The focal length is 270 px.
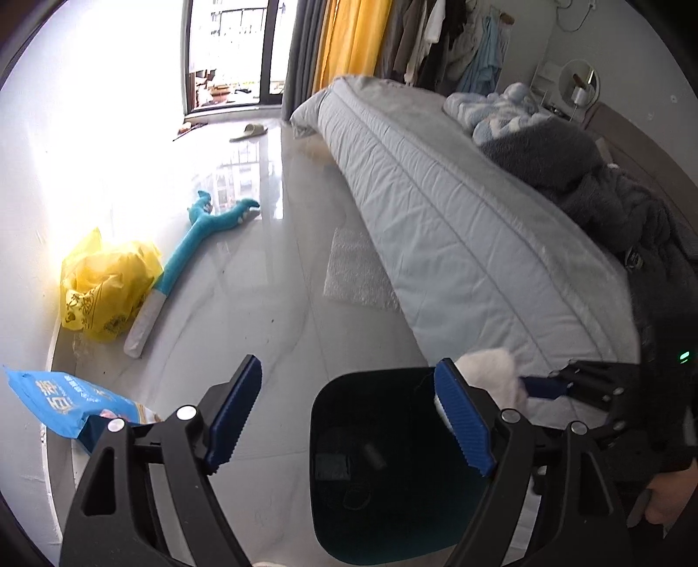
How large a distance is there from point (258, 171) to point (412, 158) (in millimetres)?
858

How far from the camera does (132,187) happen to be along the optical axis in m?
0.811

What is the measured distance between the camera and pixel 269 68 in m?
1.408

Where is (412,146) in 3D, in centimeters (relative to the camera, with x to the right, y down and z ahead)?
(12.0, -26.1, 43.0)

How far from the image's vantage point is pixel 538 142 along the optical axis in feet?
0.863

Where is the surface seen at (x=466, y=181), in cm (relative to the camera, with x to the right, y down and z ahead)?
(16.6, -15.1, 32.8)

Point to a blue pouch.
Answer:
(70, 410)

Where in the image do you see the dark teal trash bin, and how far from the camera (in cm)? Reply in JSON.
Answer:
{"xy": [392, 470], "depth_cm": 42.4}

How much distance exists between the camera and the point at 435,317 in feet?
1.246

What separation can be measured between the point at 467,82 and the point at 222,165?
1803 mm

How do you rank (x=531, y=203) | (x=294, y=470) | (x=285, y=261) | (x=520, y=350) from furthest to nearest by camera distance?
1. (x=285, y=261)
2. (x=294, y=470)
3. (x=531, y=203)
4. (x=520, y=350)

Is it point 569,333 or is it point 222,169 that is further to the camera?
point 222,169

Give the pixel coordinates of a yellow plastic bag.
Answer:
(104, 292)

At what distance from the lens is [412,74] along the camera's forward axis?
1.277m

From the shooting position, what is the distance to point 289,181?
1.027 m

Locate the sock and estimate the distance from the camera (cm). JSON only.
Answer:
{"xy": [493, 379], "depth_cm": 16.3}

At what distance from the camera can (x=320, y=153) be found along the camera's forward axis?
1.232m

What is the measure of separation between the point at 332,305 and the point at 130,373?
55.0cm

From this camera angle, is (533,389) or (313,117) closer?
(533,389)

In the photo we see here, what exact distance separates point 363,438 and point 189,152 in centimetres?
152.7

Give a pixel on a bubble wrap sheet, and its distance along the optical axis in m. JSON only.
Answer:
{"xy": [358, 271], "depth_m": 0.764}

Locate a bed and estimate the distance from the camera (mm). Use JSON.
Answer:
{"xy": [436, 209], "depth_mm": 373}

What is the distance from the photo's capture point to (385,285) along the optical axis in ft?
2.436
